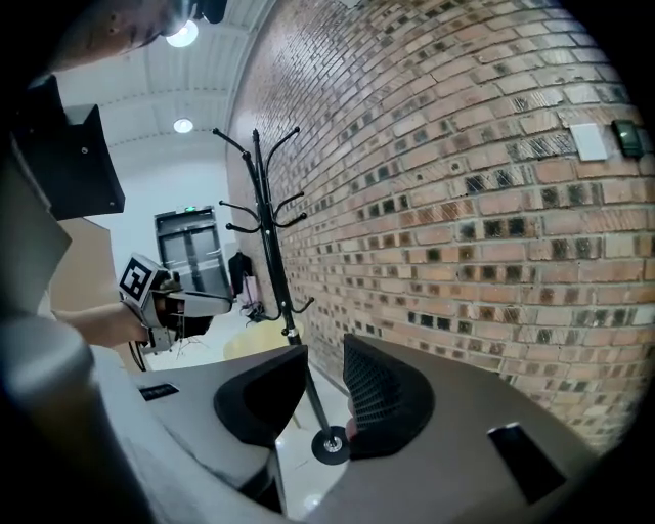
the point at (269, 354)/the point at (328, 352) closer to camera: The point at (269, 354)
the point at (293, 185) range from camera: 103 cm
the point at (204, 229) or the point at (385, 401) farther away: The point at (204, 229)
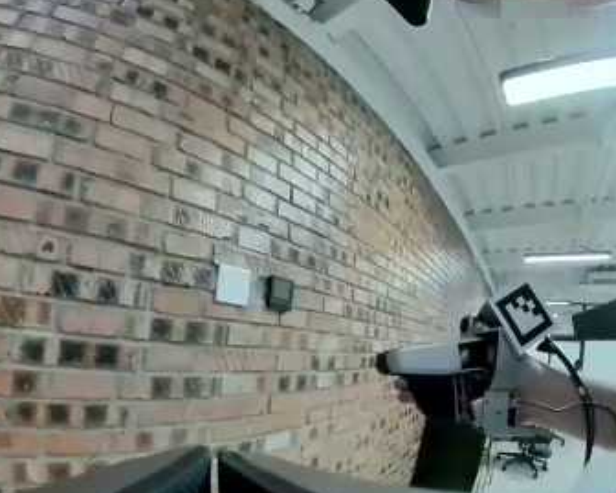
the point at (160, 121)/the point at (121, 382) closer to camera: The point at (121, 382)
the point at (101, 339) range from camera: 40 cm
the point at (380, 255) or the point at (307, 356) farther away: The point at (380, 255)
